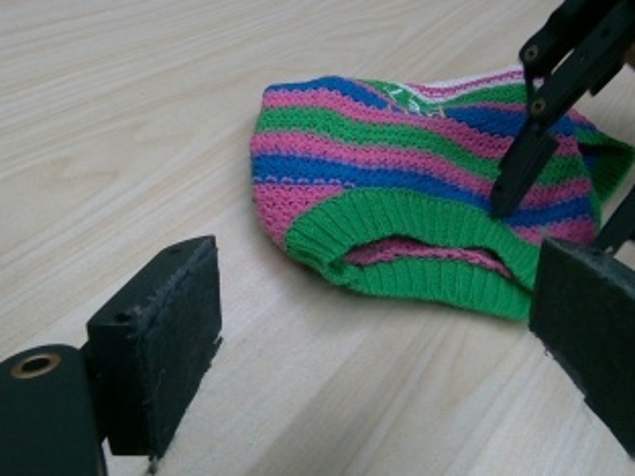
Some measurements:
Which is closer to the camera if you compare pixel 406,106 and pixel 328,281? Format: JSON
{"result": "pixel 328,281"}
The knit hat at 416,184 and pixel 617,102: how much farther off is the second one? (in cm) Format: JSON
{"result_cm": 10.5}
Find the depth of pixel 438,452. (in cm) Format: JSON
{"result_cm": 14.2}
how far away is pixel 249,17 from the camera in this shot
(in cm) Format: JSON
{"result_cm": 30.8}
please estimate depth for pixel 381,159
(in cm) Format: JSON
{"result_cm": 19.9}
What is the direct line distance between the knit hat at 416,184 and pixel 249,17? (in cm) Format: JSON
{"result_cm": 19.5}
